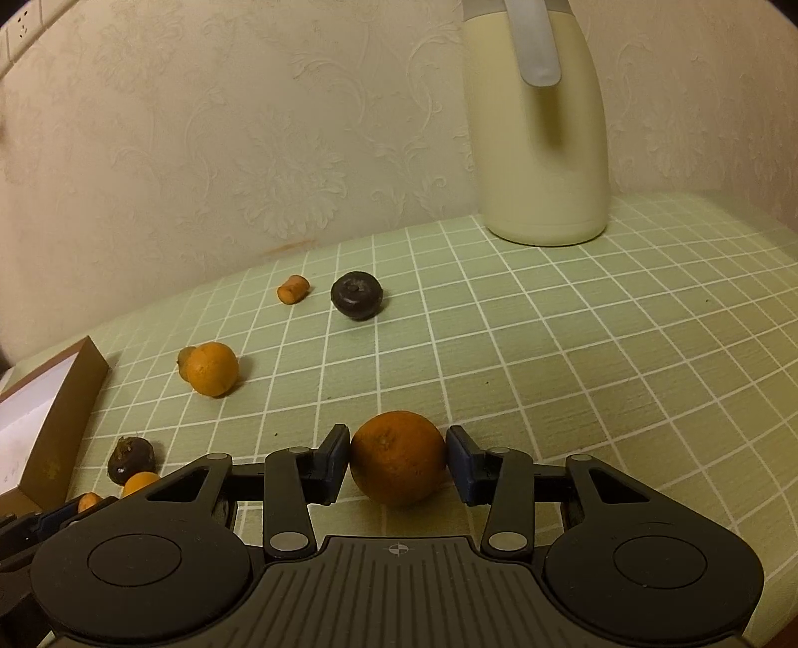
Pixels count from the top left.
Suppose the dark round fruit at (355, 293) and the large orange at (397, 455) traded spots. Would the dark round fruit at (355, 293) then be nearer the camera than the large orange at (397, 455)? yes
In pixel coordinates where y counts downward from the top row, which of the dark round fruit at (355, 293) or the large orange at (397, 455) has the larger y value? the large orange
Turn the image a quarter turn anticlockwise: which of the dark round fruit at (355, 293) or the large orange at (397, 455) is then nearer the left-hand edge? the dark round fruit
